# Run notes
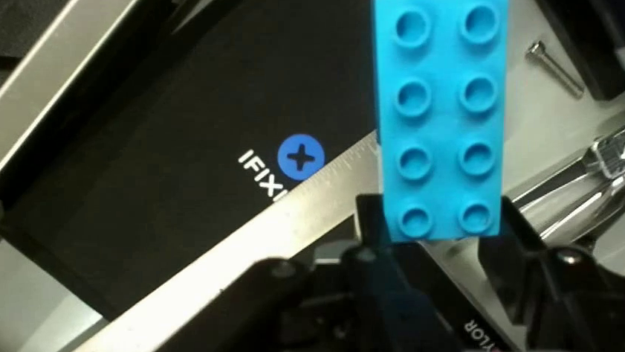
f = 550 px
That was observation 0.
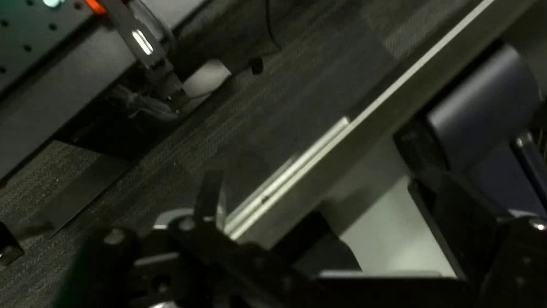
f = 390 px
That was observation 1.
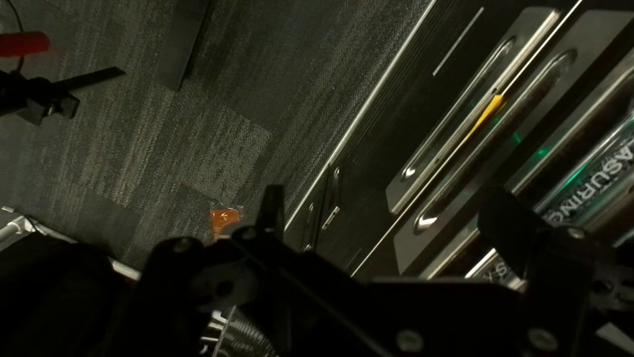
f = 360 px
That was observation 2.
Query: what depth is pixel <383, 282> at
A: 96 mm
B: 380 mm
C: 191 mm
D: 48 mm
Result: A
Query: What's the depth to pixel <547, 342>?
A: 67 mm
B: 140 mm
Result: A
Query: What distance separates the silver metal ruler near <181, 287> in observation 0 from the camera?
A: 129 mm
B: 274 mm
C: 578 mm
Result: B
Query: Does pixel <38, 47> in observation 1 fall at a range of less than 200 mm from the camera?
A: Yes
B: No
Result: B
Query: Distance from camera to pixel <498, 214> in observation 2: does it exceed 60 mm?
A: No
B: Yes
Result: B
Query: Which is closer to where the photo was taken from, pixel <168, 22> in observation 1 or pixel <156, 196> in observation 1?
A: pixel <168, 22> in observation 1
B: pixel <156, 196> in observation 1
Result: A
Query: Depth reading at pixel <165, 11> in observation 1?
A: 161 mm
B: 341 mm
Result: B
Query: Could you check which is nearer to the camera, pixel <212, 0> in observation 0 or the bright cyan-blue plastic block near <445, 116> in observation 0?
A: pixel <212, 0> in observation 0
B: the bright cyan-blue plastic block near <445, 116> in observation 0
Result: B
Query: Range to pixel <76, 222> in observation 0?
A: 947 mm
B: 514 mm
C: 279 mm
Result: C
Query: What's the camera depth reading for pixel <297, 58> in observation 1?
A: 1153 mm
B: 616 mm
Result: A
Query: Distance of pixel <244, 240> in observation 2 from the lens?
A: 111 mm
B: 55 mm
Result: A
